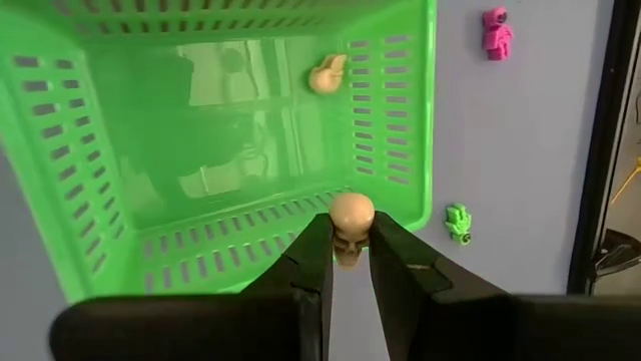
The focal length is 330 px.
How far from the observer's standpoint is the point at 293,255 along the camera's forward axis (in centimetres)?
7.5

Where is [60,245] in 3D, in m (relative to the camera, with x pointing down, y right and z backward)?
(0.020, -0.078, -0.098)

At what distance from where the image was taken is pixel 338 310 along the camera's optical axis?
0.750ft

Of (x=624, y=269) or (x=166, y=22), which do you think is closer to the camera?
(x=166, y=22)

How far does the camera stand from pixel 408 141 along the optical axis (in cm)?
16.1

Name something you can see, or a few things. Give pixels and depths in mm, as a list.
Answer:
- small cream skull (351, 223): 97 mm
- green basket (121, 252): 137 mm

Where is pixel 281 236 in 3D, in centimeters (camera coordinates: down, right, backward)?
(2.7, -1.8, -15.7)

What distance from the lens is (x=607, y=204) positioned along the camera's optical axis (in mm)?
334

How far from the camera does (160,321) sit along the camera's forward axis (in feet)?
0.113

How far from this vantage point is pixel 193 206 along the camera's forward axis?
0.167m

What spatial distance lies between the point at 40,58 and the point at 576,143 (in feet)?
1.312

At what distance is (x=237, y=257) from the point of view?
14.3cm

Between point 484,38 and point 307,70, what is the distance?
0.460 feet

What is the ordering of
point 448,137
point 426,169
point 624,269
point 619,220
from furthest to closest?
point 619,220
point 624,269
point 448,137
point 426,169

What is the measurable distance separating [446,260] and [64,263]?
11.0 cm

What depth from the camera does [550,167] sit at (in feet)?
0.997

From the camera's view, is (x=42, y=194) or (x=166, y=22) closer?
(x=42, y=194)

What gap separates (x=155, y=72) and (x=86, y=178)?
2.22 inches
